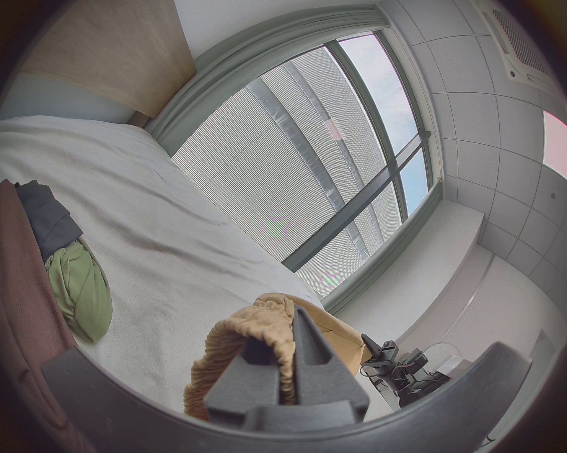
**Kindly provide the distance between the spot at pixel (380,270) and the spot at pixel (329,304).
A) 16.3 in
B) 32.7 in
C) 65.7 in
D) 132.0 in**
B

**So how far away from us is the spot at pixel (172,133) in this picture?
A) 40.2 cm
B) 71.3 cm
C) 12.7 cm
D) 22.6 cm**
B

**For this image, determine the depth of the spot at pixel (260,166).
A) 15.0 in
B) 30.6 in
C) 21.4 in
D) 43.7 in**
D

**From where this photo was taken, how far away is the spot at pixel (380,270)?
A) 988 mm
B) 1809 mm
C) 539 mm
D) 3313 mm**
B

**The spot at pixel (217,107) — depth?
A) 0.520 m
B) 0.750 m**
B

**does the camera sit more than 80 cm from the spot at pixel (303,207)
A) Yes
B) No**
A

